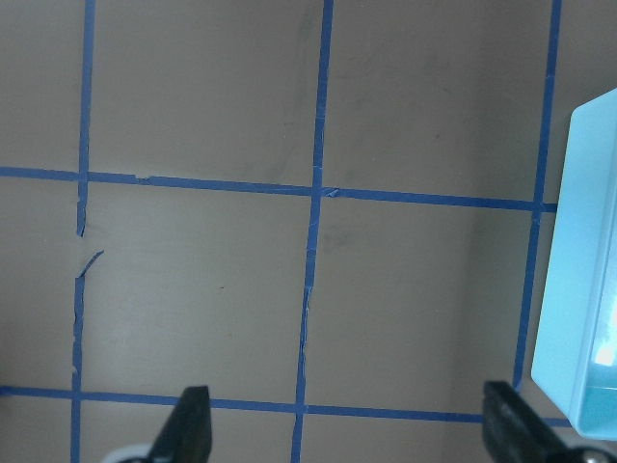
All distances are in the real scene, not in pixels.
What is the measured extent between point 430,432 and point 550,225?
264 mm

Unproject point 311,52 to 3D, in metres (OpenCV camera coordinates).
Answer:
(0.001, -0.184, 0.462)

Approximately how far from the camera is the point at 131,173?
0.471 m

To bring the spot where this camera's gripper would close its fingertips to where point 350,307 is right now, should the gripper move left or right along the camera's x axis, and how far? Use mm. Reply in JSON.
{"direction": "right", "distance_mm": 32}

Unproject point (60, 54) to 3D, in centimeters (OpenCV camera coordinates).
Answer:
(-25.8, -18.2, 45.9)

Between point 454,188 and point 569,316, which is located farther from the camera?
point 454,188

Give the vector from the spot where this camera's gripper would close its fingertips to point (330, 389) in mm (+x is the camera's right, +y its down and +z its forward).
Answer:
(10, 116, 335)

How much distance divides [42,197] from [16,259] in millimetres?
74

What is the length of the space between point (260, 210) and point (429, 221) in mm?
180

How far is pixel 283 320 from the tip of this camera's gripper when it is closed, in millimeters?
332

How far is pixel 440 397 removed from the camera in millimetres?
497

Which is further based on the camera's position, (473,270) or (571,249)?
(473,270)

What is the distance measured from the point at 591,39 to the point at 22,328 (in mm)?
679

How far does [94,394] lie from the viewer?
49.1cm

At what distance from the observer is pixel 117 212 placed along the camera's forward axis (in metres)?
0.475

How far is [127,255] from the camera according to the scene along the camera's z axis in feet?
1.571

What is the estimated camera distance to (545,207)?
48.0 cm

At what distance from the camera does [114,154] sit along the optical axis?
1.540 ft

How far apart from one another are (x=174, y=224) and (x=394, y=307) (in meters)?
0.253

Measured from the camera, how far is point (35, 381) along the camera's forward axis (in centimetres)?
49.0

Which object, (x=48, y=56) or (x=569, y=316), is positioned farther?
(x=48, y=56)

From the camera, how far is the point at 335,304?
0.486m

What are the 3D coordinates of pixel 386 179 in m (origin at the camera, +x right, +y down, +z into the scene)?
(0.080, -0.055, 0.475)

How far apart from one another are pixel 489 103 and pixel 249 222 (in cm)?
28.1

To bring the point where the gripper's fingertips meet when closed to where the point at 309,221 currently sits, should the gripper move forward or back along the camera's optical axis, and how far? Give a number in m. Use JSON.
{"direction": "forward", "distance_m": 0.317}
